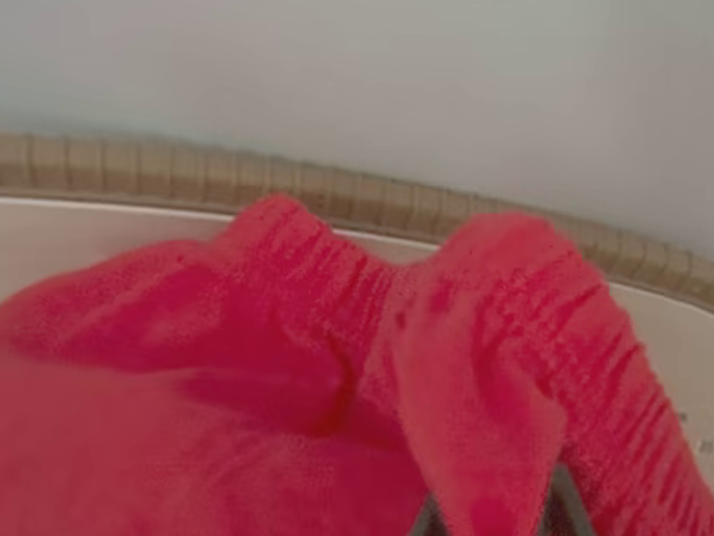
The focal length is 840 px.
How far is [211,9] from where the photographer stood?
159 mm

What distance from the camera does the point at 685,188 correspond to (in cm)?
19.3

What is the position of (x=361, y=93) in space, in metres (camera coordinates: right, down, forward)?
(0.001, -0.035, 0.175)

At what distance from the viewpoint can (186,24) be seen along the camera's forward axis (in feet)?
0.535

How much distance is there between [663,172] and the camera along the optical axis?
0.189 metres

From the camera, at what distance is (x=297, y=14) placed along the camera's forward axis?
15.8 centimetres

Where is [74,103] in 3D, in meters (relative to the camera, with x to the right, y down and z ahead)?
(-0.057, -0.033, 0.187)

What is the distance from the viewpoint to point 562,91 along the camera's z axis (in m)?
0.168

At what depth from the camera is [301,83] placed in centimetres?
17.4

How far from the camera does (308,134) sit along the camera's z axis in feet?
0.616

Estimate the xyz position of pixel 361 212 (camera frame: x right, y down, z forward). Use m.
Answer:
(0.001, -0.013, 0.208)

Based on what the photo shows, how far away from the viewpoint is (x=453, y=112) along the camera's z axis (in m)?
0.177
